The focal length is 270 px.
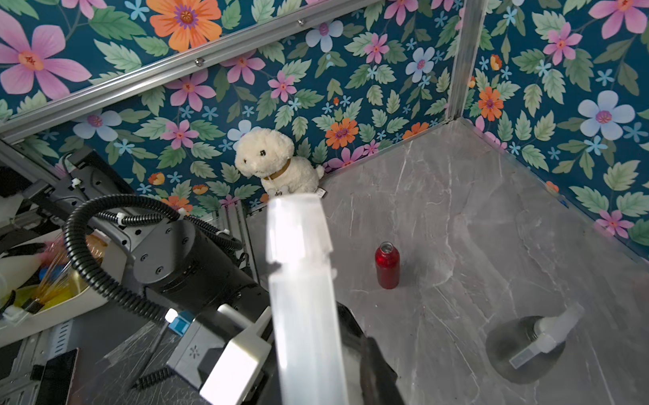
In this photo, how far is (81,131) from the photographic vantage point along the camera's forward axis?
541mm

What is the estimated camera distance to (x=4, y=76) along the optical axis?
443 millimetres

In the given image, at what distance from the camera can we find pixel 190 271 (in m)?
0.229

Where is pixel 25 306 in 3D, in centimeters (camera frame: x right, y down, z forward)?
(-67.0, 21.7, 59.5)

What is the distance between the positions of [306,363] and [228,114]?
0.643 m

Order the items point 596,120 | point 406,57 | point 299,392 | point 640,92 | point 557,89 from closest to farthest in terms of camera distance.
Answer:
point 299,392 < point 640,92 < point 596,120 < point 557,89 < point 406,57

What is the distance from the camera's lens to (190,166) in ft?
2.224

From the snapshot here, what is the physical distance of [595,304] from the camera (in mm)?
487

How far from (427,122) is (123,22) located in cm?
79.1

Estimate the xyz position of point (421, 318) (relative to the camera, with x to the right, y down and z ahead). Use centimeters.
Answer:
(18.8, 21.2, 52.5)

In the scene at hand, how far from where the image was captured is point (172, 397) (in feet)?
1.727

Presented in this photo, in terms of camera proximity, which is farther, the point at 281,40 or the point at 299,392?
the point at 281,40

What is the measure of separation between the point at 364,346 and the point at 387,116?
0.779 meters

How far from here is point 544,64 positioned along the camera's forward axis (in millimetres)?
564

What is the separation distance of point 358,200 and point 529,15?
0.509 metres

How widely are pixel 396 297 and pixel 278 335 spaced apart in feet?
1.751

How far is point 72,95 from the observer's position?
48.1 cm

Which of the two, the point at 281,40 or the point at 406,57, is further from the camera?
the point at 406,57

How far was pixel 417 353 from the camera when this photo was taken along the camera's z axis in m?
0.494

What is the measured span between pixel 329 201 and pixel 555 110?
21.01 inches

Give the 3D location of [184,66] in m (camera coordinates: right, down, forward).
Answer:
(-0.262, -0.239, 0.502)

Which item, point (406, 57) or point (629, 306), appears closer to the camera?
point (629, 306)

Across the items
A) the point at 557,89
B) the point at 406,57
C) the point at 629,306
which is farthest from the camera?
the point at 406,57
